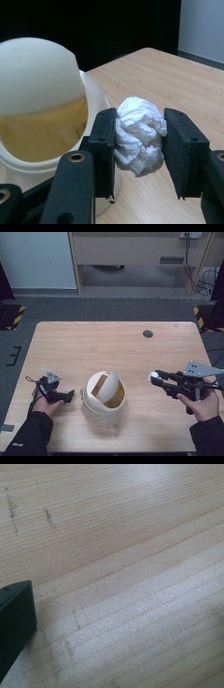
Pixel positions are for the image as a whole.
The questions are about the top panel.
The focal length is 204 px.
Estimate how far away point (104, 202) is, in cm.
26.7
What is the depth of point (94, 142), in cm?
7.3
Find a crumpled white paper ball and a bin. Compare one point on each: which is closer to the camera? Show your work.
Crumpled white paper ball: at (137, 134), depth ≈ 9.2 cm
Bin: at (35, 144), depth ≈ 27.0 cm
Compare the depths: 9.2 < 27.0
Closer to the camera: crumpled white paper ball
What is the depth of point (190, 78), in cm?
52.1
